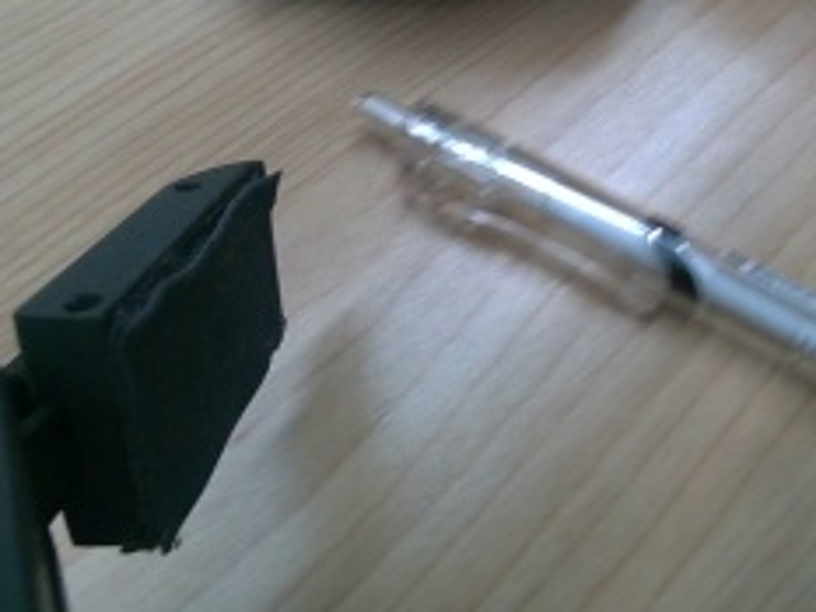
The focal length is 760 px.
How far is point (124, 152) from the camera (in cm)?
13.3
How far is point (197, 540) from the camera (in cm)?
10.8
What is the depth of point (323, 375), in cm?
11.8
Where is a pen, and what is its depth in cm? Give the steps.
Pixel: (481, 183)
Edge pixels: (620, 294), (656, 221)
Span in the image = √((656 - 620)² + (294 - 221)²) = 81 px
Actual span ≈ 1.3 cm
Depth = focal length × actual span / span in the image = 760 × 1.3 / 81 = 12.2 cm
